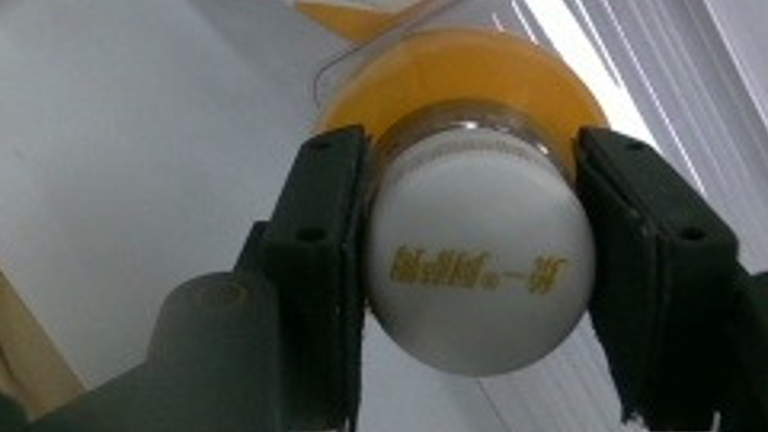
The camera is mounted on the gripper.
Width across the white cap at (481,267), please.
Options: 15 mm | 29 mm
29 mm
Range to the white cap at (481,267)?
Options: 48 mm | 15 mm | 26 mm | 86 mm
86 mm
